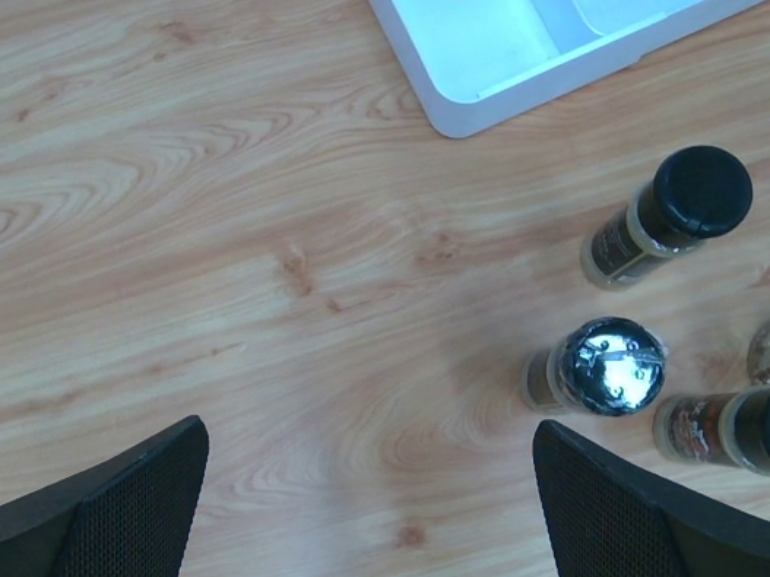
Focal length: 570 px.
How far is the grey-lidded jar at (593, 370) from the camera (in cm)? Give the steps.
Actual span ~ 3.7 cm
Edges: (593, 322), (593, 412)
Span in pixels = 412 - 322 = 90 px
Depth = focal length * actual span / span in pixels = 570 * 3.7 / 90 = 23.4 cm
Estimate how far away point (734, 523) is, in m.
0.081
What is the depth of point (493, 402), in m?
0.334
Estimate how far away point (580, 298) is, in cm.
33.9
